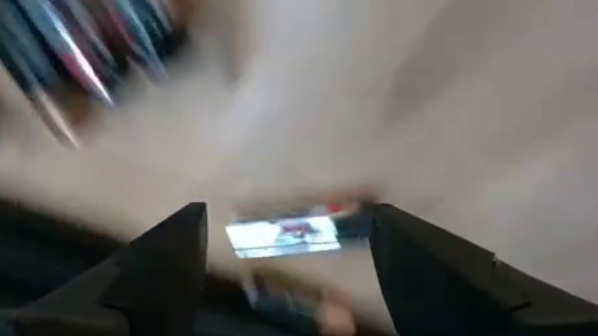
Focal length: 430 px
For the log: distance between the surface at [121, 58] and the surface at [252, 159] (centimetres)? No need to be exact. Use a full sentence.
Measured point to point, the surface at [121, 58] and the surface at [252, 159] are 5 centimetres apart.
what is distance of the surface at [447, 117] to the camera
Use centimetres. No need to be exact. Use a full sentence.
The surface at [447, 117] appears at a camera distance of 12 centimetres.
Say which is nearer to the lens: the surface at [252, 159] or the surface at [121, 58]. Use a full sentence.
Looking at the surface at [252, 159] and the surface at [121, 58], what sits nearer the lens is the surface at [121, 58].
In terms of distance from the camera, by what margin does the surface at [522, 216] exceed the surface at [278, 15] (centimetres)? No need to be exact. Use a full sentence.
Along the optical axis, the surface at [522, 216] lies beyond the surface at [278, 15] by 5 centimetres.
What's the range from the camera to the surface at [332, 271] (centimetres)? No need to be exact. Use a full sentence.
Along the camera's viewing axis, the surface at [332, 271] is 19 centimetres out.
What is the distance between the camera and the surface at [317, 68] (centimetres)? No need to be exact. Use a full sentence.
Looking through the camera, the surface at [317, 68] is about 11 centimetres away.
